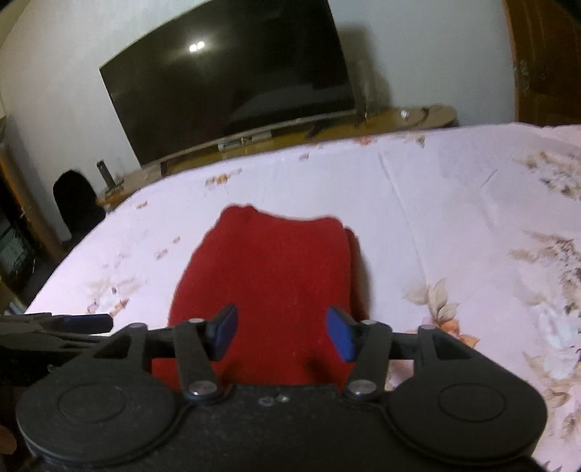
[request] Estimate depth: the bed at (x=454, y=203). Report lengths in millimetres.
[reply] 372 mm
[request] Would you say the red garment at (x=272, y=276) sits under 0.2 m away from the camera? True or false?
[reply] false
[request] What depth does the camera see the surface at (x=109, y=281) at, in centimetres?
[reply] 45.8 cm
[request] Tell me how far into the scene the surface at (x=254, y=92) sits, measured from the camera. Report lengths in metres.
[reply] 1.037 m
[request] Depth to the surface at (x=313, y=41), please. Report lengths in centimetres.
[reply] 83.9 cm
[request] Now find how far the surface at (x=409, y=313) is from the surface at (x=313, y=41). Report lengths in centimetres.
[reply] 105.7 cm
